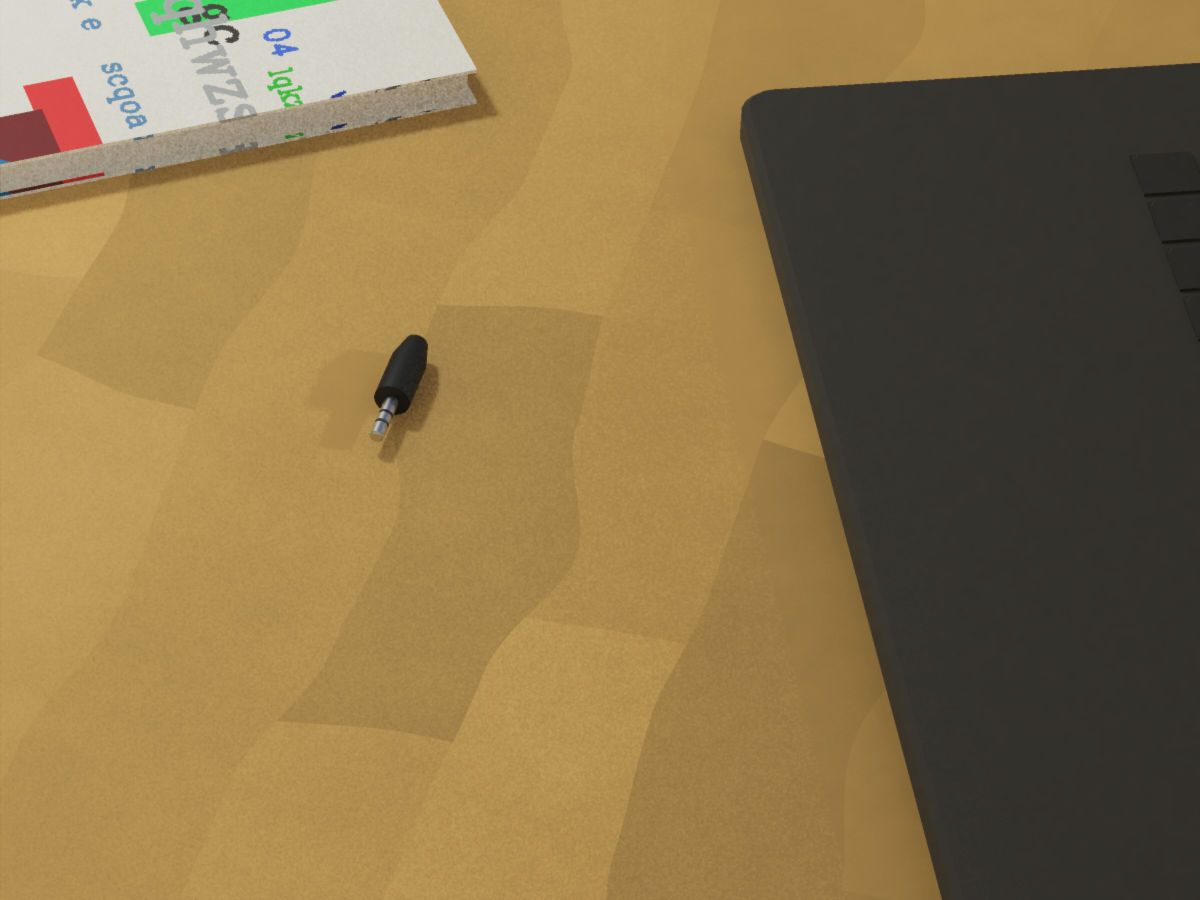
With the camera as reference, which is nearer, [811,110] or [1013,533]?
[1013,533]

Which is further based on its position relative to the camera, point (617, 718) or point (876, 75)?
point (876, 75)

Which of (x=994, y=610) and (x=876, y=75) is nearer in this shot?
(x=994, y=610)

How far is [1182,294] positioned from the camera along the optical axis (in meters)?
1.057

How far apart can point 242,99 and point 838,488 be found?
0.205m

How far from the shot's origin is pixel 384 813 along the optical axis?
0.935m

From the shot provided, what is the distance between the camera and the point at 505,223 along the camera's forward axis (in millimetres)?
1089

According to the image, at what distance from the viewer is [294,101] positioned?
1106mm

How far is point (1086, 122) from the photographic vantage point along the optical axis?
1108 millimetres

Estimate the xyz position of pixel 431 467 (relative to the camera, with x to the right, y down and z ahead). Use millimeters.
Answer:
(-40, 4, 1019)

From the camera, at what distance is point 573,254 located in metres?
1.080

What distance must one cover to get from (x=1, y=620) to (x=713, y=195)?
232mm

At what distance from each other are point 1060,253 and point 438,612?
195mm

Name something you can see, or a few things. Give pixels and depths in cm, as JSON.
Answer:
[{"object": "plug", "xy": [399, 382], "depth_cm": 102.8}]

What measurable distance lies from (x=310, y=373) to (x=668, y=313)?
92mm

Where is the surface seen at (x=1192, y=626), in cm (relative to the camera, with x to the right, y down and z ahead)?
(13.5, 4.0, 96.9)

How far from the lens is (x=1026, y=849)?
917 millimetres

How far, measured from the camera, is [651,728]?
957 millimetres
